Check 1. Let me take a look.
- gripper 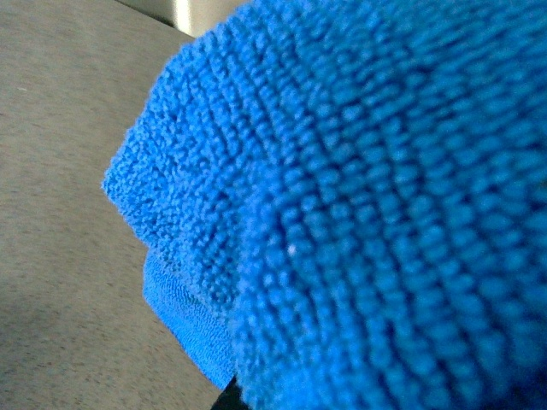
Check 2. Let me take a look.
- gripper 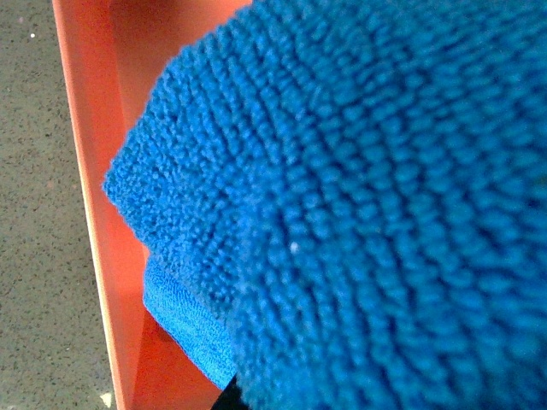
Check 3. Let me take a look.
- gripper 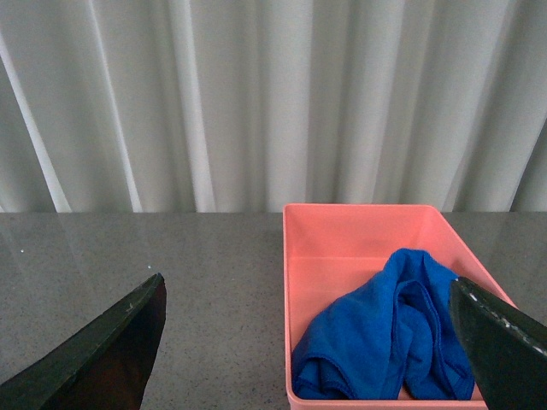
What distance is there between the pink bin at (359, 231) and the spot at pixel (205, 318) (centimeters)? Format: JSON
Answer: {"estimate_cm": 28.0}
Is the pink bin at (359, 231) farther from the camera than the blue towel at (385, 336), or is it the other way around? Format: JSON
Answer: {"estimate": "pink bin"}
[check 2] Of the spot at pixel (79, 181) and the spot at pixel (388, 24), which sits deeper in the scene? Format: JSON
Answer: {"estimate": "spot at pixel (79, 181)"}
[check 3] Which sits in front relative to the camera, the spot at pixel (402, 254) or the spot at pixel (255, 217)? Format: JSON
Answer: {"estimate": "spot at pixel (402, 254)"}
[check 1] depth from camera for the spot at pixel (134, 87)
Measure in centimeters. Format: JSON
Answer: {"estimate_cm": 42.3}
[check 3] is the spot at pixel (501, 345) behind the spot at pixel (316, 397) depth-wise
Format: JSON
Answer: {"estimate": false}
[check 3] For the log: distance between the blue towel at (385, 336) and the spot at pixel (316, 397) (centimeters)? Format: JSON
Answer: {"estimate_cm": 9.6}
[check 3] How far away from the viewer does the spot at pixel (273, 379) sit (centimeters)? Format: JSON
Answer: {"estimate_cm": 39.7}
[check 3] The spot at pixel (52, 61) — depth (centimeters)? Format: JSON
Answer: {"estimate_cm": 60.4}
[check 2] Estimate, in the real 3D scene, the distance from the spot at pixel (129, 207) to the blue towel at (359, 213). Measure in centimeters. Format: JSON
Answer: {"estimate_cm": 5.7}
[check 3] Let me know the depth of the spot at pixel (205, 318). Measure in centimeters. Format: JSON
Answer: {"estimate_cm": 48.0}
